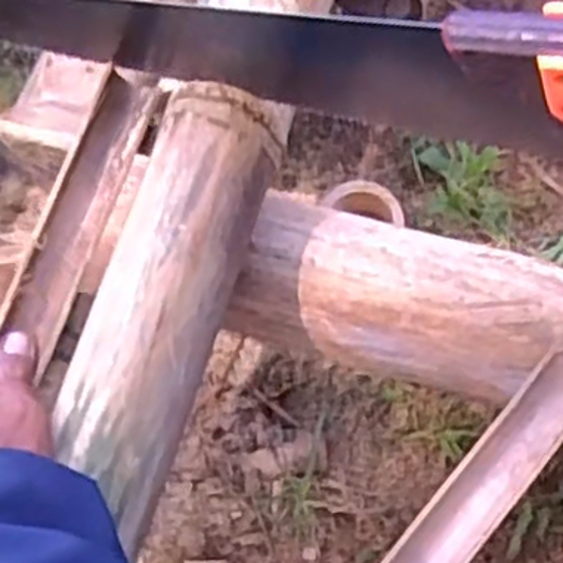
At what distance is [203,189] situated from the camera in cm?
50.1

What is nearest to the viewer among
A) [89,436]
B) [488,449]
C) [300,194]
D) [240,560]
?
[89,436]

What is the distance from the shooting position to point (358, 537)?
647 mm

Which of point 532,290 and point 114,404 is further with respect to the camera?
point 532,290

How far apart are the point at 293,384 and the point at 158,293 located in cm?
22.0

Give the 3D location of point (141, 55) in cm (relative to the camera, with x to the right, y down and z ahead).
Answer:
(-7.2, -11.6, 51.0)

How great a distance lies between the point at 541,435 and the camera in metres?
0.543

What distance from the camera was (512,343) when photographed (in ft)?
1.840

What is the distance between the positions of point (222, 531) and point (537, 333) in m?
0.243

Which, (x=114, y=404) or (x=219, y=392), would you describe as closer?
(x=114, y=404)

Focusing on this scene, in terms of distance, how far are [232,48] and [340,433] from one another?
30.4 centimetres

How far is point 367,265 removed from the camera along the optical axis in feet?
1.856

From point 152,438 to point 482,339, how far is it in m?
0.202

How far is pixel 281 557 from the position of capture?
64.5 cm

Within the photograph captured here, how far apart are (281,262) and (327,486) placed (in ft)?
0.584

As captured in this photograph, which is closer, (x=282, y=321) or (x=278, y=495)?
(x=282, y=321)

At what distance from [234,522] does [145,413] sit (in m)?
0.197

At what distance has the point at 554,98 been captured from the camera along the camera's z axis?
40.7 centimetres

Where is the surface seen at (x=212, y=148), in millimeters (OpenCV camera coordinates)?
(-35, -68, 504)

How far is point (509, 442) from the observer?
0.547 meters

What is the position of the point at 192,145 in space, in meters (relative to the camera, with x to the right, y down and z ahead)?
(-0.045, -0.069, 0.505)

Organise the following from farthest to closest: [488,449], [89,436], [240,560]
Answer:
[240,560] → [488,449] → [89,436]

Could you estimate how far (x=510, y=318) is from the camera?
1.841 feet
